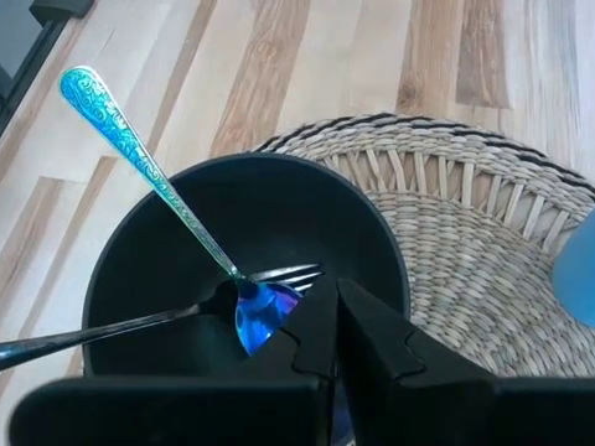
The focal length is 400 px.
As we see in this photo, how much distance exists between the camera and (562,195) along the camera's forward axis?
267 millimetres

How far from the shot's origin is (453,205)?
10.71 inches

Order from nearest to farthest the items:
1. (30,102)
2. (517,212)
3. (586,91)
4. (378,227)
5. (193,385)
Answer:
(193,385), (378,227), (517,212), (586,91), (30,102)

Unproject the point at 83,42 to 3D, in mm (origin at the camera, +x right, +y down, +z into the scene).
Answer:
(-203, -171, 378)

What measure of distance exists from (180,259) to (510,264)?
0.202m

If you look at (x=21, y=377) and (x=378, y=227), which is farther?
(x=21, y=377)

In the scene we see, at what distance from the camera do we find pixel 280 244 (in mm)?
246

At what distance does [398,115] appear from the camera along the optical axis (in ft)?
0.996

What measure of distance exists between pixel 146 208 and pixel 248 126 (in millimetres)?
137

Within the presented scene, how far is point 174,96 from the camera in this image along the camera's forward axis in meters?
0.342

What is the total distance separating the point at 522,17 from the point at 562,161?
0.466ft

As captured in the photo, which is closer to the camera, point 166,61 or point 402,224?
point 402,224

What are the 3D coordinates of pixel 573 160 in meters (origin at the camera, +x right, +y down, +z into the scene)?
(0.195, -0.044, 0.281)

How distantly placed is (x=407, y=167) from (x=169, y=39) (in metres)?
0.250

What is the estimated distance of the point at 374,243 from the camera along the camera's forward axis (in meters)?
0.196

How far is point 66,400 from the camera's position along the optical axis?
3.5cm

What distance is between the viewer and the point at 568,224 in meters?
0.259
